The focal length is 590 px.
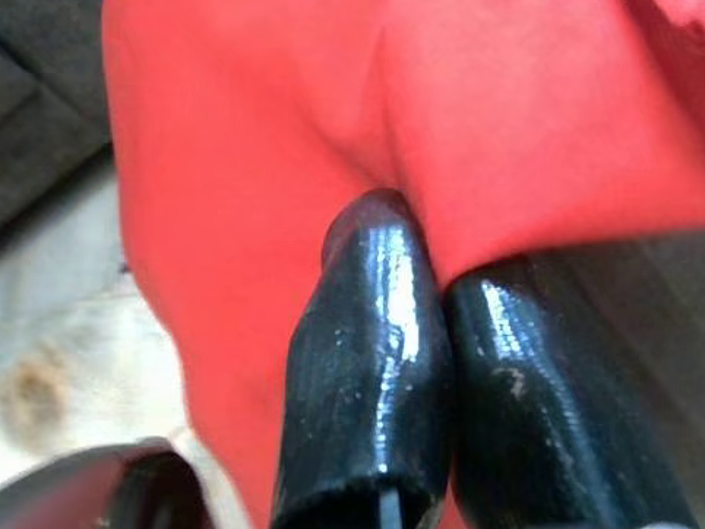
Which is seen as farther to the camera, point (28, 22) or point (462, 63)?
point (28, 22)

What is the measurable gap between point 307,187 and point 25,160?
871 millimetres

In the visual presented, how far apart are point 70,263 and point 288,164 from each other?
0.892 metres

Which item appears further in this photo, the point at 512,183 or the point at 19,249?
the point at 19,249

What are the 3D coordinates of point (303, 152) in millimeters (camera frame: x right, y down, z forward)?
(-10, -22, 118)

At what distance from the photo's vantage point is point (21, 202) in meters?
0.890

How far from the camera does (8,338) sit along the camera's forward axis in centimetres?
89.8

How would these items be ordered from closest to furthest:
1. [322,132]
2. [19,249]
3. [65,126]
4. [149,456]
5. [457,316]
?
[457,316]
[322,132]
[149,456]
[65,126]
[19,249]

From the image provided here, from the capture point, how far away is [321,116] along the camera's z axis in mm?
106

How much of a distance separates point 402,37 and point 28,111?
86.1 cm

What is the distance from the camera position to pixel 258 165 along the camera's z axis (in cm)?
13.1

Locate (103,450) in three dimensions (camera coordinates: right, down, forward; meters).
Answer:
(-0.156, 0.116, 0.379)

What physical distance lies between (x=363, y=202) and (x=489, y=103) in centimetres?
2.0

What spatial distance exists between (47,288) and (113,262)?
0.124 m

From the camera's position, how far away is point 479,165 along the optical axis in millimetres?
68

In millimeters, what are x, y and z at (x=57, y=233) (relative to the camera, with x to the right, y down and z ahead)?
(-474, -51, 953)

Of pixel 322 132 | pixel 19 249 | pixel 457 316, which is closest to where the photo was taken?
pixel 457 316

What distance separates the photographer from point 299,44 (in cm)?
11.6

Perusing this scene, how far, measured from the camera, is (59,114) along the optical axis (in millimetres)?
818

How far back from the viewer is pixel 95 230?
920 mm

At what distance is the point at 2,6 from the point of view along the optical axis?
2.222 feet

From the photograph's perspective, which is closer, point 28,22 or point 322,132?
point 322,132
